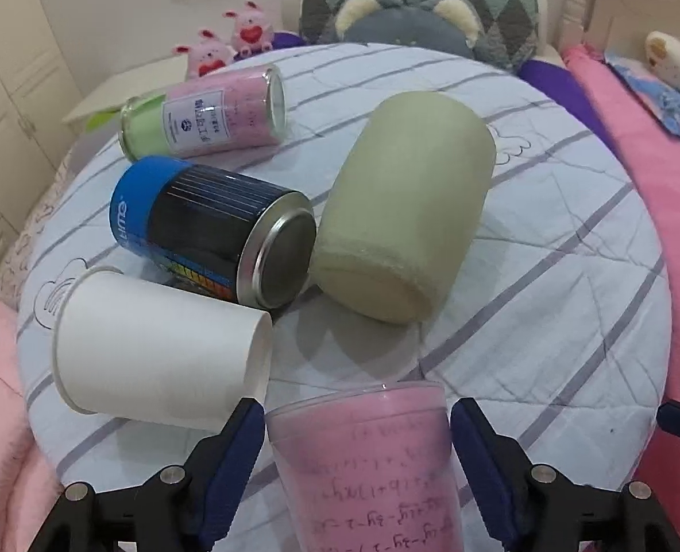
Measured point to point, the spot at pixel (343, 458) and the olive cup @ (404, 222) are 8.7 cm apart.
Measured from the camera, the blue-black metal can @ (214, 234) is 14.3 cm away.
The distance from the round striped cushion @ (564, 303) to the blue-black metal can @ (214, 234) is 18.0 cm.
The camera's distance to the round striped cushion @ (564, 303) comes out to 16.6 cm.
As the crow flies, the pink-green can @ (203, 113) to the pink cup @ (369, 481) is 25.0 cm.
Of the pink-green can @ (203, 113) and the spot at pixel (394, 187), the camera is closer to the spot at pixel (394, 187).
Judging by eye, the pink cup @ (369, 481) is 8.6 cm from the camera.
